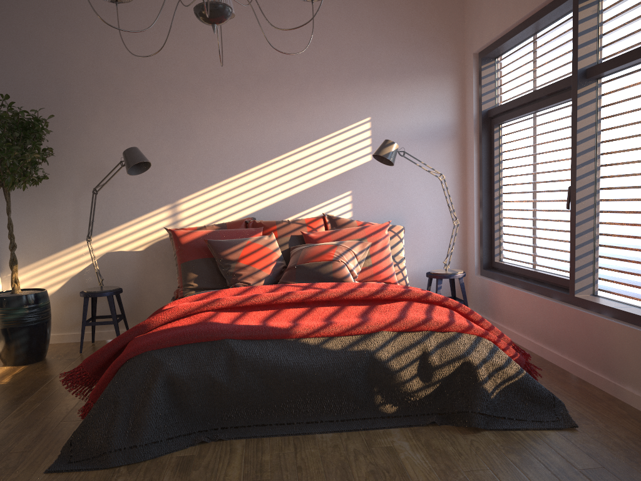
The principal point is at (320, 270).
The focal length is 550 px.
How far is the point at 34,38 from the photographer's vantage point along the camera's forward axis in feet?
15.1

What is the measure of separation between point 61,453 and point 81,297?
2531 millimetres

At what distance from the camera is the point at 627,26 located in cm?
306

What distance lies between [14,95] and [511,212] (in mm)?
4252

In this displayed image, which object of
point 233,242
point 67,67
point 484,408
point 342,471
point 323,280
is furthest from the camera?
point 67,67

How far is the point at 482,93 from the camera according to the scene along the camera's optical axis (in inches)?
188

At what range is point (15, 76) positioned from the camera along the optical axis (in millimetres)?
4608

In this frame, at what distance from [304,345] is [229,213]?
239cm

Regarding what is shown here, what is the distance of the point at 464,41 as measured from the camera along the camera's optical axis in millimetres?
4956

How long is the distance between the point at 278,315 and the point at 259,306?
16 centimetres

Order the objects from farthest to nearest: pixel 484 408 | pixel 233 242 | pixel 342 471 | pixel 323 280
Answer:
pixel 233 242 > pixel 323 280 > pixel 484 408 > pixel 342 471

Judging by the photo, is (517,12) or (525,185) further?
(525,185)

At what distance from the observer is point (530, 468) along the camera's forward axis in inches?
90.6

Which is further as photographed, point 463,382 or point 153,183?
point 153,183

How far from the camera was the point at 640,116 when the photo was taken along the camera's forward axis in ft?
9.83

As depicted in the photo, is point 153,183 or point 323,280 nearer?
point 323,280

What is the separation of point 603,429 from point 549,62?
256cm

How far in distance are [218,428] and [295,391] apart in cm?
42

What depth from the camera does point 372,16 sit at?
4849 millimetres

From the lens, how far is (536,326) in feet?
12.9

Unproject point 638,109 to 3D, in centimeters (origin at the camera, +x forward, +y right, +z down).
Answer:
(301, 172, -87)

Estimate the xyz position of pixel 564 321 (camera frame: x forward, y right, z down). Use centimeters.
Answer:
(355, 156, 32)

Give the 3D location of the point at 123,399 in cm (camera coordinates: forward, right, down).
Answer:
(261, -93, 61)
